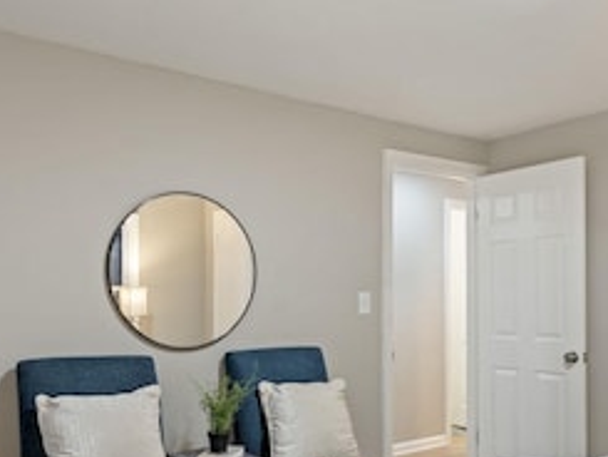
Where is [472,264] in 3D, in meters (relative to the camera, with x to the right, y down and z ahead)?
(1.07, 0.24, 4.22)

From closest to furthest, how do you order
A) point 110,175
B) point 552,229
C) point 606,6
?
point 606,6 < point 110,175 < point 552,229

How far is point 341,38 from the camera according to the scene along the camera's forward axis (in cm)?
283

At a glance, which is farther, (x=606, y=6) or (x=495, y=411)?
(x=495, y=411)

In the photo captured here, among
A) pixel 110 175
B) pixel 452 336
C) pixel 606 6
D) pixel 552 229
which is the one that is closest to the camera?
pixel 606 6

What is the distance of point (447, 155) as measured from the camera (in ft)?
13.8

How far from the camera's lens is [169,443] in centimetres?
300

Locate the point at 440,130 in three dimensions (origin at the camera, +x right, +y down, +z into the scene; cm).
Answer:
(84, -57, 417)

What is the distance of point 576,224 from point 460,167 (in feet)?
2.81

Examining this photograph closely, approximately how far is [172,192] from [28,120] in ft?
2.09

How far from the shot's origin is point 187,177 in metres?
3.23

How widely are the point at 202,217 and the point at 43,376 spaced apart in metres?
1.01

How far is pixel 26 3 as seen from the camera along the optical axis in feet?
8.54

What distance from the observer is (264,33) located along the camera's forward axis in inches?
110

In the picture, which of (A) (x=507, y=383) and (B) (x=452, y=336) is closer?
(A) (x=507, y=383)

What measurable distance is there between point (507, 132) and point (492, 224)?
0.57 m

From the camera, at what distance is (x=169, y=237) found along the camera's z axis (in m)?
3.16

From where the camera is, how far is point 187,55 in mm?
3055

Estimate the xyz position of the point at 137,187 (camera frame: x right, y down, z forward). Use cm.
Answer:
(-70, -16, 309)

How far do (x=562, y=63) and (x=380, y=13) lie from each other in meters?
0.96

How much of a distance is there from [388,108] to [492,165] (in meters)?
0.99

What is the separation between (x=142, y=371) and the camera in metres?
2.83

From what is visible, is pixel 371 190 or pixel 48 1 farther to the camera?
pixel 371 190
